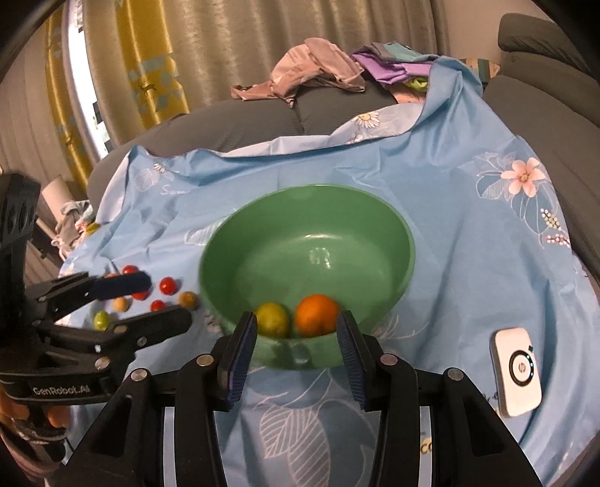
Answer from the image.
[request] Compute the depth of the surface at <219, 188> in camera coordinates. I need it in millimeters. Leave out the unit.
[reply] 510
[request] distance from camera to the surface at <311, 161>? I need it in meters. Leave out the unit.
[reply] 0.517
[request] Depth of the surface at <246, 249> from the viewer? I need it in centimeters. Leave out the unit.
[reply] 28.3
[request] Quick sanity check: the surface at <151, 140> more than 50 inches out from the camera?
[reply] No
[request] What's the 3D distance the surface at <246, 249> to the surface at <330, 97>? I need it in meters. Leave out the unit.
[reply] 0.484
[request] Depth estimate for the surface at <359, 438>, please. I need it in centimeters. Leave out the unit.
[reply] 13.9
